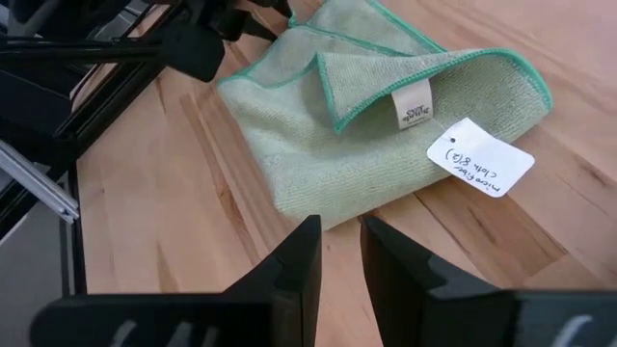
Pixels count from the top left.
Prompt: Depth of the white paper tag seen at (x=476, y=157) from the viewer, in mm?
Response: Somewhere near 182 millimeters.

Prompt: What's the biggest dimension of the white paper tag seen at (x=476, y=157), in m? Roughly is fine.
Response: Approximately 0.05 meters.

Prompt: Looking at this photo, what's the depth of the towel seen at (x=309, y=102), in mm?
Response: 261 millimeters from the camera.

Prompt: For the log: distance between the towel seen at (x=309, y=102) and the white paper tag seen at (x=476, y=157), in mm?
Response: They're about 136 millimeters apart.

